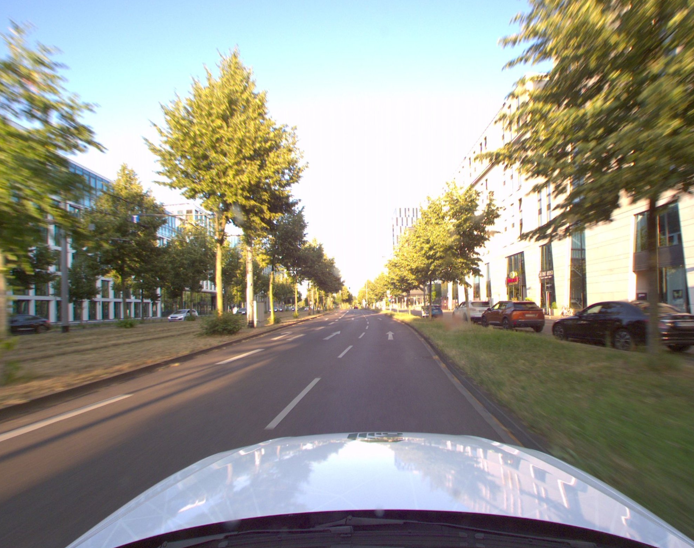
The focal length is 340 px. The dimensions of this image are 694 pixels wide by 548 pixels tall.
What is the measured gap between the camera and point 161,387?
6624 millimetres

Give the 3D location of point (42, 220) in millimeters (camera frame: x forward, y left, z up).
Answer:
(6592, 5415, 902)

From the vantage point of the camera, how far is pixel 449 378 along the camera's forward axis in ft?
23.3

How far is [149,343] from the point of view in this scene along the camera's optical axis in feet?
46.5

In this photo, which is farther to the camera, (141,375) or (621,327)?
(621,327)

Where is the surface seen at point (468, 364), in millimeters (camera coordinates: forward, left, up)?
(7308, -2771, -2009)

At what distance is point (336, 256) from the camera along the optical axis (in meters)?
55.9

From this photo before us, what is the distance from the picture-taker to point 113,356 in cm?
986

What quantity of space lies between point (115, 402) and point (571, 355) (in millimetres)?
9226

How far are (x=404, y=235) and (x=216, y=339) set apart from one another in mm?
25008

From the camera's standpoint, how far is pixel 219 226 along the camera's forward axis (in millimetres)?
15946

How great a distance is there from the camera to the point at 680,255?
18318mm

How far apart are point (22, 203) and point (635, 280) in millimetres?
29349

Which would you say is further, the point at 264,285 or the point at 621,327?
the point at 264,285

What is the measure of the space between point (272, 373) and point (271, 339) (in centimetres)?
782

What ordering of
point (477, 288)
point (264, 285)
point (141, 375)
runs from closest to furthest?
point (141, 375)
point (477, 288)
point (264, 285)

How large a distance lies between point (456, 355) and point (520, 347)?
8.32 feet

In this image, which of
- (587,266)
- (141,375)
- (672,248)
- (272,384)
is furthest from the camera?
(587,266)

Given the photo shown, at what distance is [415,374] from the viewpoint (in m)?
7.36

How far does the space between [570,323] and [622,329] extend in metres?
2.16

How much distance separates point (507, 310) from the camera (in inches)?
615

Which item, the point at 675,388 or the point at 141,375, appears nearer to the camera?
the point at 675,388

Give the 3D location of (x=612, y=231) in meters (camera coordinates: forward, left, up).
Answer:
(23.41, -19.25, 3.03)
